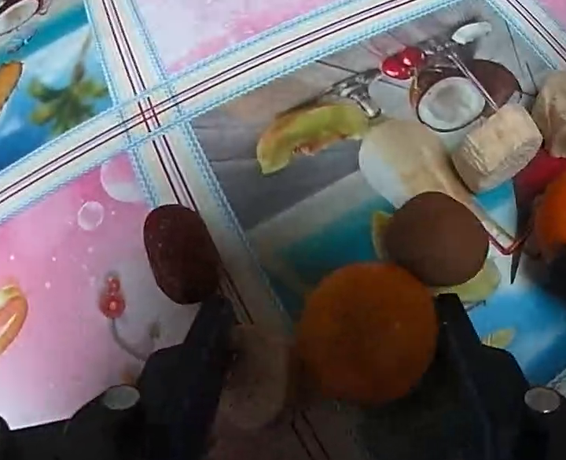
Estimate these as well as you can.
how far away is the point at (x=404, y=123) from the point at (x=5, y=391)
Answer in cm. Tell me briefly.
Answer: The point at (x=5, y=391) and the point at (x=404, y=123) sit about 15.2 centimetres from each other.
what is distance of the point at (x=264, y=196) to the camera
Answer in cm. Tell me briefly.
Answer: Looking through the camera, the point at (x=264, y=196) is about 14.2 centimetres away.
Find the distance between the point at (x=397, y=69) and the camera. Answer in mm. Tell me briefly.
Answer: Relative to the camera, the point at (x=397, y=69) sits at a depth of 153 millimetres.
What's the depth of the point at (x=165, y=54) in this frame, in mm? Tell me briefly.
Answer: In this image, the depth of the point at (x=165, y=54) is roughly 168 millimetres.
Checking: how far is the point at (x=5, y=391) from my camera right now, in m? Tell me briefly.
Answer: From the viewpoint of this photo, the point at (x=5, y=391) is 0.128 metres away.
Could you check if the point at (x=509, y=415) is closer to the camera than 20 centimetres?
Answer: Yes.
